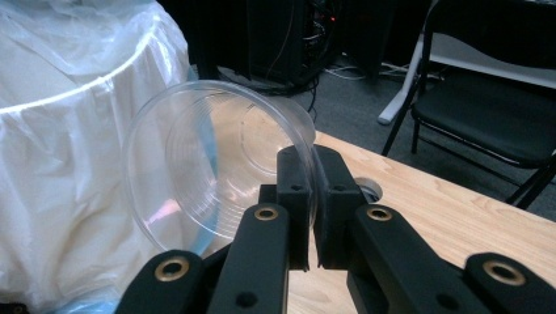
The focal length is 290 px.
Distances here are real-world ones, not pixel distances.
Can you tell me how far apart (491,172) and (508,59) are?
23.93 inches

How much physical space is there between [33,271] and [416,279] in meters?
0.239

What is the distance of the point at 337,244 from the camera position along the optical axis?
80 mm

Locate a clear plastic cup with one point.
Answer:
[215, 162]

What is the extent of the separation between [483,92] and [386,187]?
804 millimetres

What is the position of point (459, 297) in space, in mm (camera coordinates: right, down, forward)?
(30, 23, 47)

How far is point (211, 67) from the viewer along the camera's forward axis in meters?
1.709

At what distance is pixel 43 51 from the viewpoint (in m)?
0.271

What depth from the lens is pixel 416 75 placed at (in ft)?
6.071

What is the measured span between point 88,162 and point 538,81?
6.148 ft

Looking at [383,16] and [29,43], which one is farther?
[383,16]

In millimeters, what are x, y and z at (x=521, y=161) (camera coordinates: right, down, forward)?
(628, 13, 729)

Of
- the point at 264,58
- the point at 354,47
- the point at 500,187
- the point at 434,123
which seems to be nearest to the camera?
the point at 434,123

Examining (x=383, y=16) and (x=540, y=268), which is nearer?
(x=540, y=268)

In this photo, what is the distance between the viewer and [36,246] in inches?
6.70

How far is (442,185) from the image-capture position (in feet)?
1.356

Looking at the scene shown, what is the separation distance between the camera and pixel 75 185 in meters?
0.155

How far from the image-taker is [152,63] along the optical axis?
174 mm
